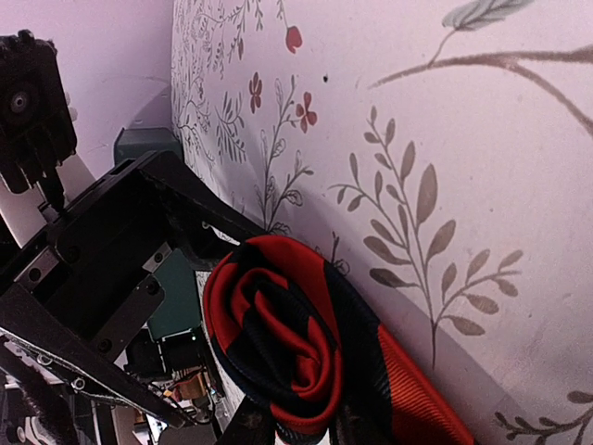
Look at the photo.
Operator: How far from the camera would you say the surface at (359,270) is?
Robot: Around 8.0 centimeters
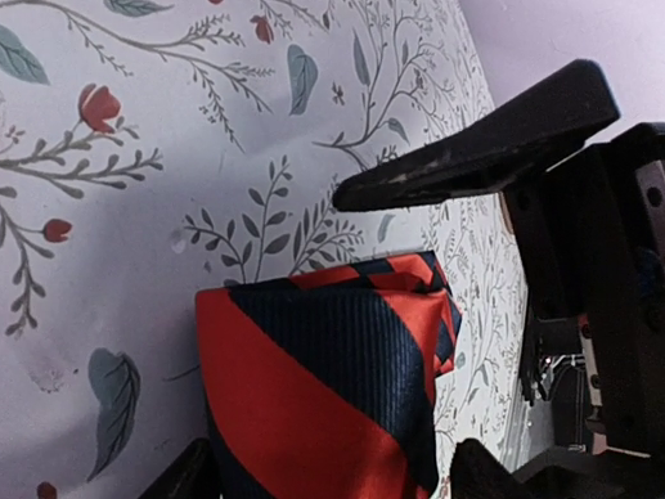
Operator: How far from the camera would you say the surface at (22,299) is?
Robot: Around 6.9 centimeters
